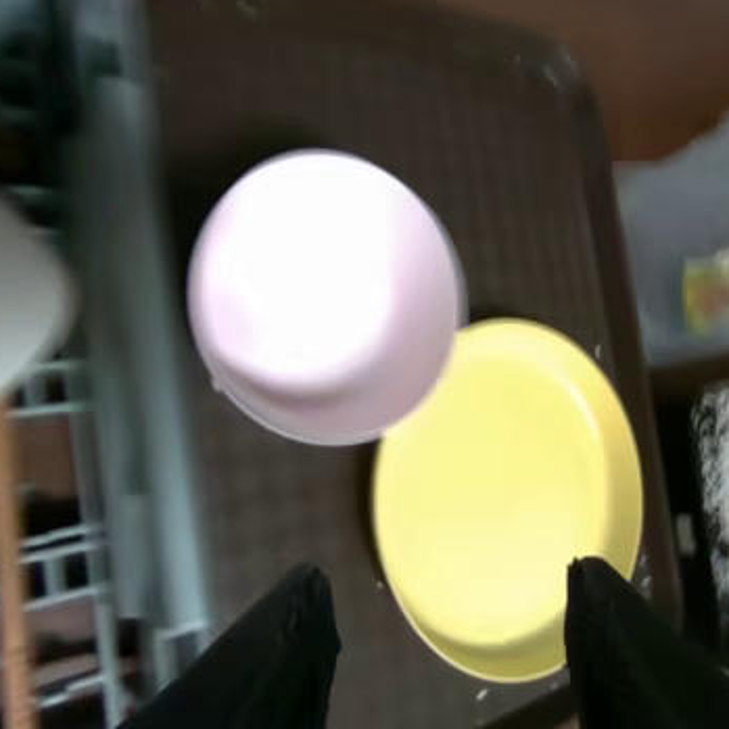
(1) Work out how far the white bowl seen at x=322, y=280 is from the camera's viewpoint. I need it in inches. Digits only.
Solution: 12.8
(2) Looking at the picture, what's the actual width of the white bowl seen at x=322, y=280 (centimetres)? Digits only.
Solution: 12.4
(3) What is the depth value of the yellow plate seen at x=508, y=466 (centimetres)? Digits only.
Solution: 37.7
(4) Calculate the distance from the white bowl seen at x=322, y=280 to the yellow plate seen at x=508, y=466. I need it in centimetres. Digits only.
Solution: 14.5
